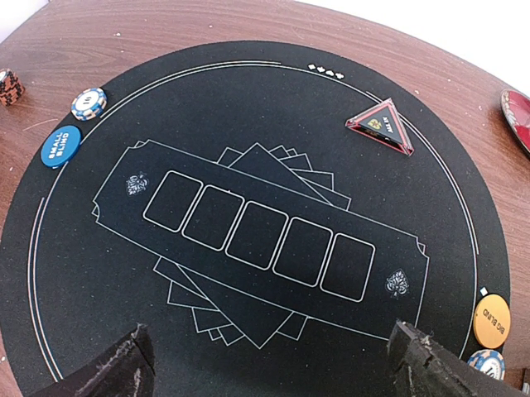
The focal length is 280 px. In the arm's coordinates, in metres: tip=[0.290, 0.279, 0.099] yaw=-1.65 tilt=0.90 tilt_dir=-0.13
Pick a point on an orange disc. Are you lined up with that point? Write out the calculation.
Orange disc: pixel (492, 320)
Spot straight below the gripper: (266, 340)
Offset right in the picture ≈ 0.195 m
Offset up in the picture ≈ -0.012 m, ignoring height (the point only appears above the landing spot because of the viewpoint)
Picture right, in the arm's axes = (cos(yaw), sin(yaw)) = (cos(-1.65), sin(-1.65)) = (-0.079, -0.997)
Picture up, in the arm's axes = (-sin(yaw), cos(yaw)) = (0.997, -0.079)
Move = offset right × picture right + offset up × picture up = 0.195 × (-0.079, -0.997) + (-0.012) × (0.997, -0.079) = (-0.027, -0.193) m
Goal = tip + move = (0.290, 0.279) + (-0.027, -0.193) = (0.263, 0.086) m
Length of the move = √((-0.027)² + (-0.193)²) = 0.195 m
Lined up (within 0.02 m)? 0.195 ≥ 0.02, so no
